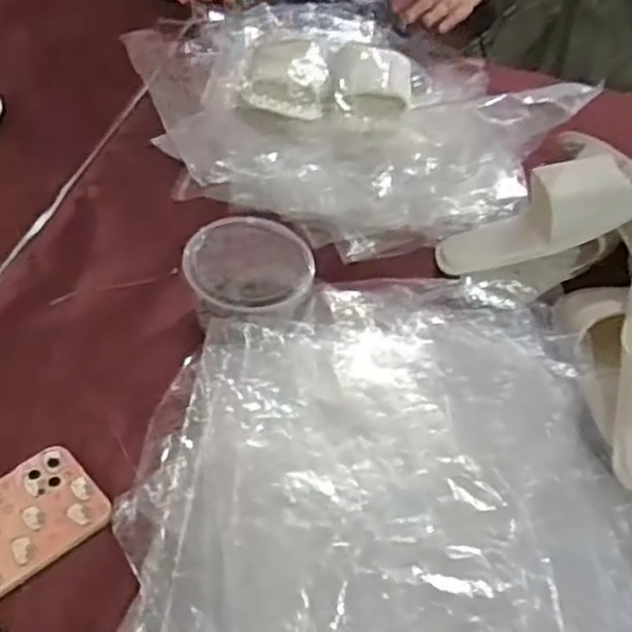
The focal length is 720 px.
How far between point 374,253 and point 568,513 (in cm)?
31.1

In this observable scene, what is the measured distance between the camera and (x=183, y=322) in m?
0.65

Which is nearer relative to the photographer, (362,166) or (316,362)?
(316,362)

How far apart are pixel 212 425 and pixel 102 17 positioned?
63.6cm

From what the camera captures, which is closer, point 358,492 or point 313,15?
point 358,492

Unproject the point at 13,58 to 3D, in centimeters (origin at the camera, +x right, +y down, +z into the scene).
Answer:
(-35.8, -29.9, 85.6)

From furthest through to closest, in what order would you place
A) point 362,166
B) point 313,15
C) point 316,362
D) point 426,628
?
point 313,15, point 362,166, point 316,362, point 426,628

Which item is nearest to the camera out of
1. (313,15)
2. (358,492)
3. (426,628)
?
(426,628)

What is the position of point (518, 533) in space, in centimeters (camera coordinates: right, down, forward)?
(14.8, 16.1, 52.3)

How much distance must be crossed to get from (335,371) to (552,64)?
3.064 feet

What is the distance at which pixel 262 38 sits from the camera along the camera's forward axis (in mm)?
898

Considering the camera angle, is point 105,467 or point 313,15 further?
point 313,15

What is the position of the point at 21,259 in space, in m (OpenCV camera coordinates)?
(-0.281, -0.052, 0.675)

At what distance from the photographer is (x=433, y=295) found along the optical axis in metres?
0.68

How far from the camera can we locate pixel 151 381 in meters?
0.61

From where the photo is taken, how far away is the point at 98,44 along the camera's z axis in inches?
35.35

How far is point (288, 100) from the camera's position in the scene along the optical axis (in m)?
0.83

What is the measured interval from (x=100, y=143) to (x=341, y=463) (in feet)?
1.51

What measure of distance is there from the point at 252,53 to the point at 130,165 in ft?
0.74

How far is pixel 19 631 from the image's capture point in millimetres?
465

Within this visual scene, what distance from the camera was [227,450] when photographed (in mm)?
530

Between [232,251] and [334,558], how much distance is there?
29.3 centimetres

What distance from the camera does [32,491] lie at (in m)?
0.53
